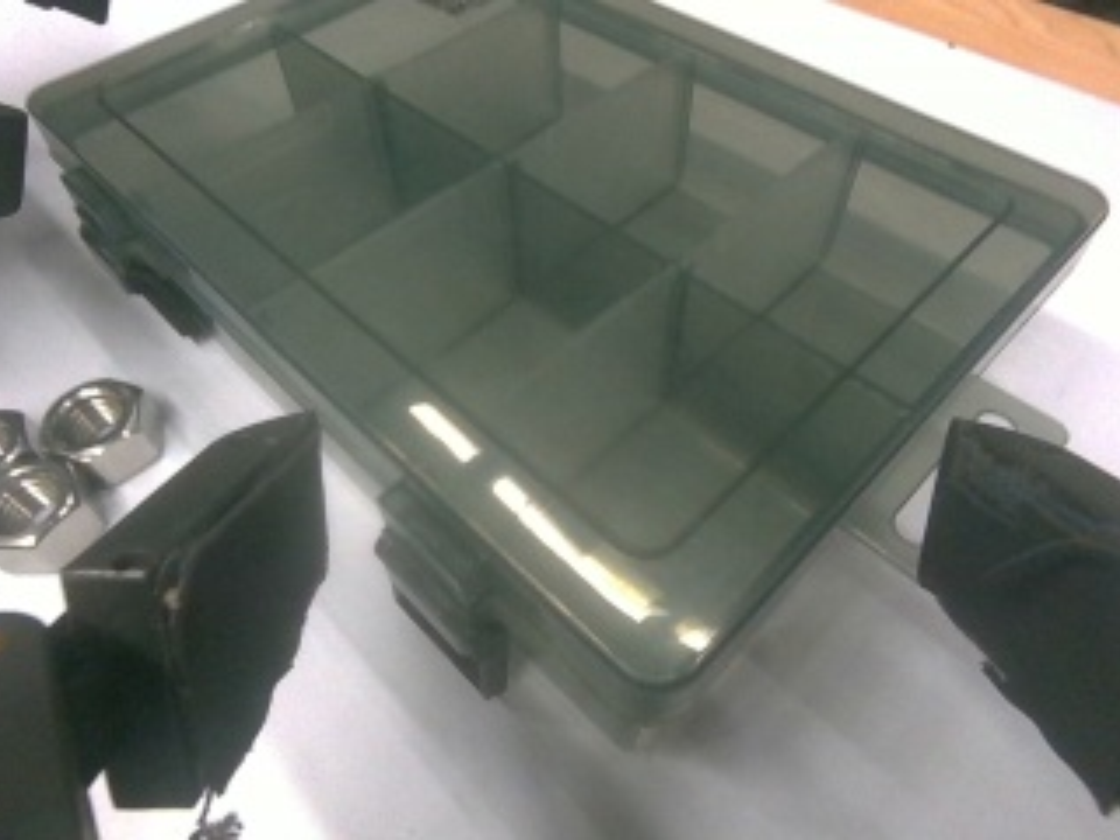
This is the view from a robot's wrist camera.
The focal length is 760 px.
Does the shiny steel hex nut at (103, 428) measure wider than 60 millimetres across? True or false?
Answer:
false
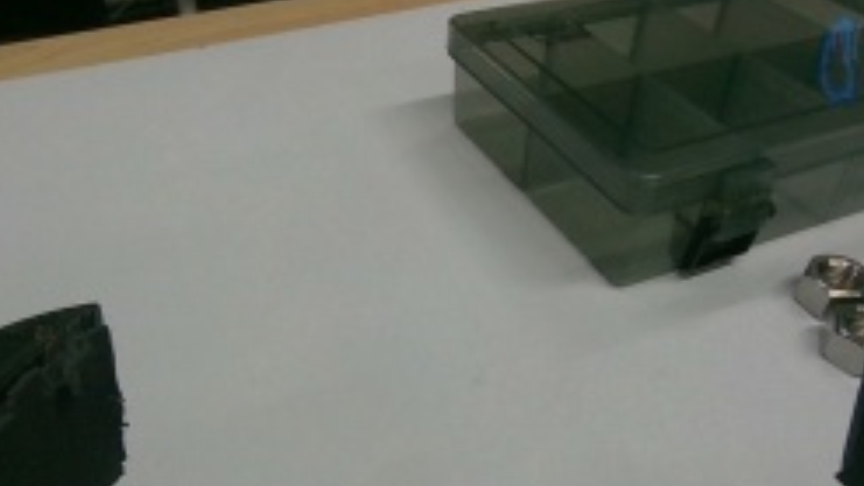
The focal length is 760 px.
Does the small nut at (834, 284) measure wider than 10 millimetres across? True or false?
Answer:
true
